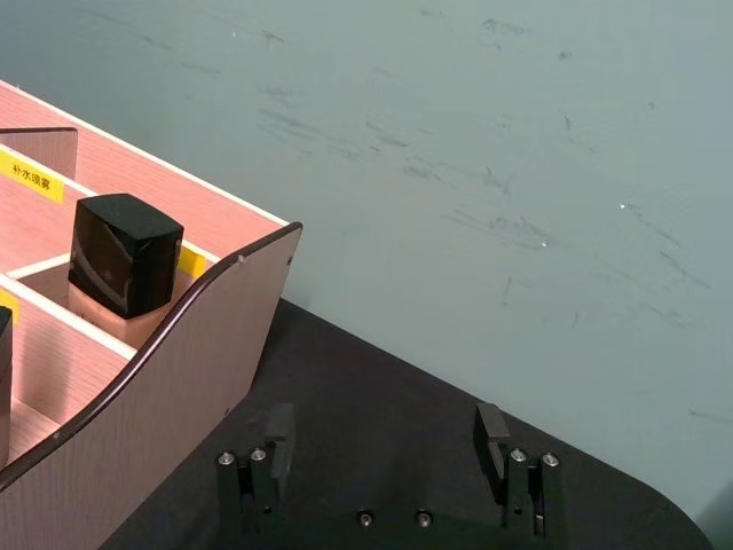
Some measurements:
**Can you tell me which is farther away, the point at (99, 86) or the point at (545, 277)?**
point at (99, 86)

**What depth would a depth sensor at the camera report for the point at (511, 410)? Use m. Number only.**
0.434

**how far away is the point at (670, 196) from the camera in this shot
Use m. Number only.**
0.333

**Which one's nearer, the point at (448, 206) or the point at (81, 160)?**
point at (81, 160)

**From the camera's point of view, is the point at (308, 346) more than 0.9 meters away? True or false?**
false

